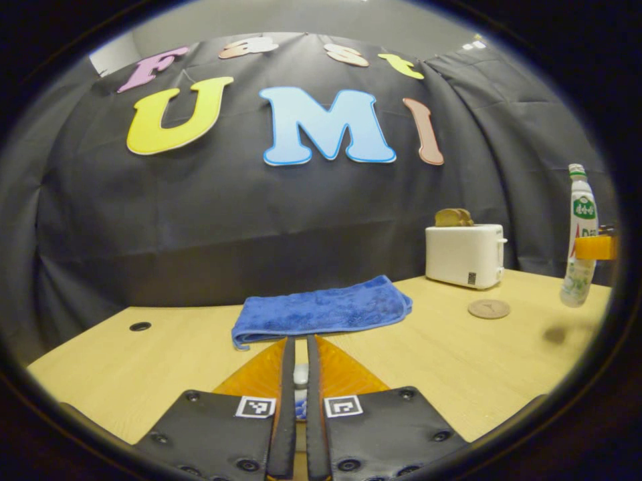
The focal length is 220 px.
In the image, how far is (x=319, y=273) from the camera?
20.59 inches

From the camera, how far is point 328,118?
509 mm

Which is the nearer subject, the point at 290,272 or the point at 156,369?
the point at 156,369

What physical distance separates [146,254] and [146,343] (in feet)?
0.872

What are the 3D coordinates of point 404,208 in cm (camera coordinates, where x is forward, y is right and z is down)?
(57.1, 23.9, -10.3)

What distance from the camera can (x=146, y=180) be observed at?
0.395 meters

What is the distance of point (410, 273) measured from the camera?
59.6 centimetres

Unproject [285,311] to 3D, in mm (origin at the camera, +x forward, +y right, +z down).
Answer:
(373, -63, 151)

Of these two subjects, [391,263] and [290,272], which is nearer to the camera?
[290,272]

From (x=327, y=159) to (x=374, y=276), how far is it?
0.373m

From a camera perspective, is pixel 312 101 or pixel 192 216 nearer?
pixel 192 216

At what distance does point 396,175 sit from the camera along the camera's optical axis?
56.1 centimetres

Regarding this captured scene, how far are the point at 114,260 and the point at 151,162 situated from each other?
32.8 cm

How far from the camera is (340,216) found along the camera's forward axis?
524mm

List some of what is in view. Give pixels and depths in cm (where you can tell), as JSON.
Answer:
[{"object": "folded blue towel", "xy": [322, 311], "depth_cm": 36.8}, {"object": "teapot lid", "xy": [301, 373]}, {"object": "white toaster", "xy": [465, 254], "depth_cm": 43.9}, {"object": "wooden table", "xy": [135, 373]}, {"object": "round coaster", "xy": [489, 308]}]

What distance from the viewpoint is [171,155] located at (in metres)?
0.410

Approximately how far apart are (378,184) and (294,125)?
28.4 cm

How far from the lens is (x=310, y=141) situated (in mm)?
498
